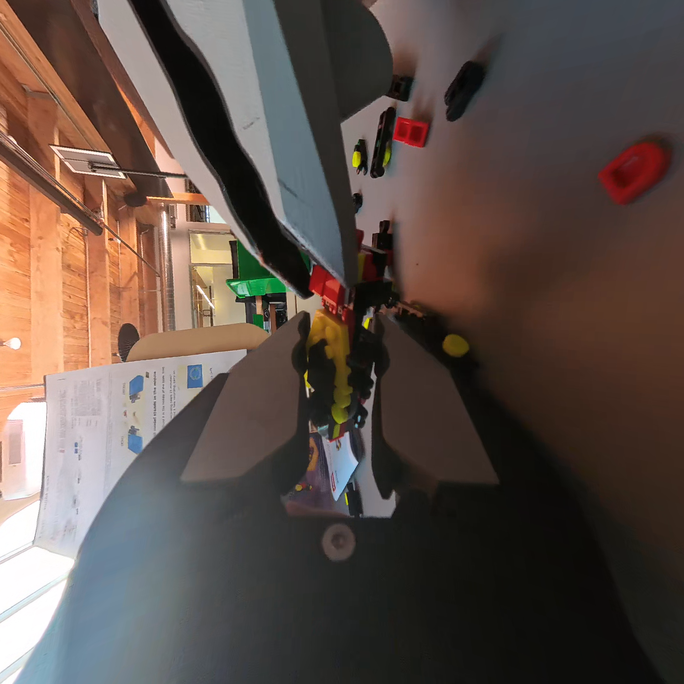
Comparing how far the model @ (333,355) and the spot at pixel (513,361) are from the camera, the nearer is the spot at pixel (513,361).
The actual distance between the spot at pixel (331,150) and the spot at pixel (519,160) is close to 2 inches.
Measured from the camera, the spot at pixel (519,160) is 3 inches away.
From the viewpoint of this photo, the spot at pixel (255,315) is 85 inches away.
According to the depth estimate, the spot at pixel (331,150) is 3 inches from the camera.
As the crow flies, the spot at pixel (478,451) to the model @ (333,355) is 2 inches.
